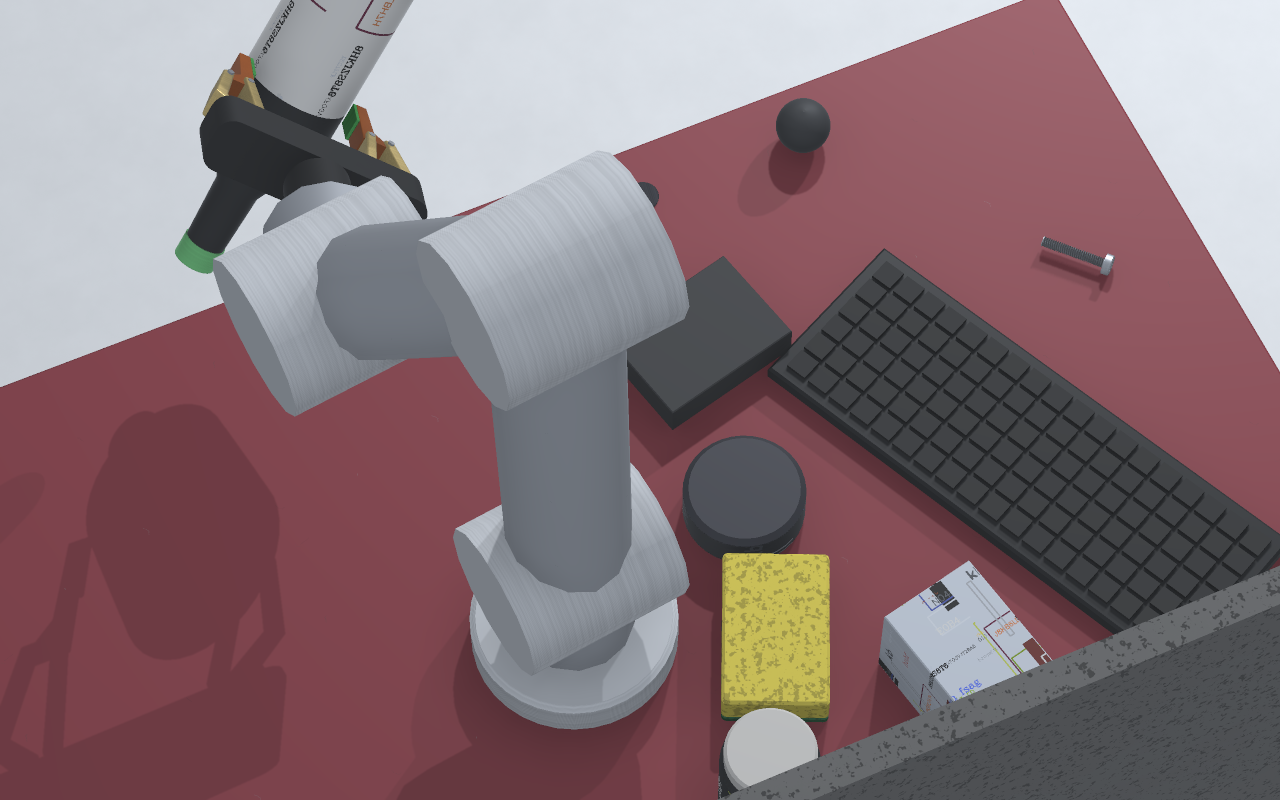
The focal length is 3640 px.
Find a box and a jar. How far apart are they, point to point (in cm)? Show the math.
Box: pixel (707, 345), depth ≈ 255.6 cm
Jar: pixel (763, 748), depth ≈ 232.5 cm
Difference in the image plane ≈ 26.3 cm
Depth difference = 255.6 - 232.5 = 23.1 cm
Distance = √(difference in the image plane² + depth difference²) = √(26.3² + 23.1²) = 35.0 cm
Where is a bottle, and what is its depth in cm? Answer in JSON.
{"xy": [300, 89], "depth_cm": 242.4}
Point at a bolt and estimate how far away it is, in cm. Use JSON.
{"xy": [1081, 254], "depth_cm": 260.8}
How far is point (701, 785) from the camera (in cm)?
243.1
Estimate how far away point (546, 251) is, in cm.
200.4
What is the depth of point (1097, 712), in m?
1.97
